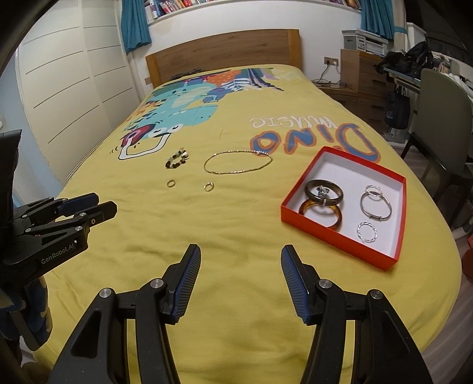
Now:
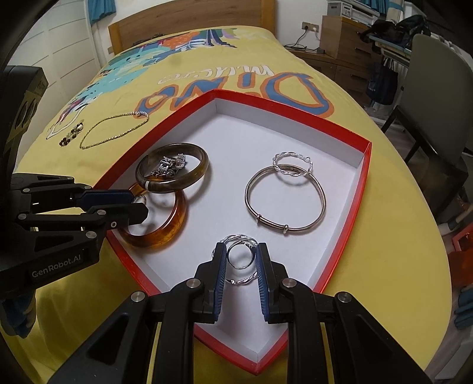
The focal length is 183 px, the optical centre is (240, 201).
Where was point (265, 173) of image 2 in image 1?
[364, 195]
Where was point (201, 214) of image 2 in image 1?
[345, 216]
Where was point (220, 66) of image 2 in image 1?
[292, 115]
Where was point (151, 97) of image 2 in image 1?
[258, 139]
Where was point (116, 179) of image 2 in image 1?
[290, 198]
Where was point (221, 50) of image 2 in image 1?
[273, 93]
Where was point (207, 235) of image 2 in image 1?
[351, 224]
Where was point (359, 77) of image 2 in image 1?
[377, 106]
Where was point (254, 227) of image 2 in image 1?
[368, 219]
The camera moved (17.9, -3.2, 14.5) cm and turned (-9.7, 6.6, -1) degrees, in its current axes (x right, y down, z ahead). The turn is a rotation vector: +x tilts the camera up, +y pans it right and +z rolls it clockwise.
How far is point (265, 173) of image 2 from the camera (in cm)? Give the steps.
Match in image 1: (364, 195)
Lens distortion: too large to triangulate
Depth by eye ≈ 17.0 cm
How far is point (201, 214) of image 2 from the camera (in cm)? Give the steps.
Match in image 1: (345, 216)
Lens distortion: too large to triangulate
Depth by eye ≈ 15.1 cm
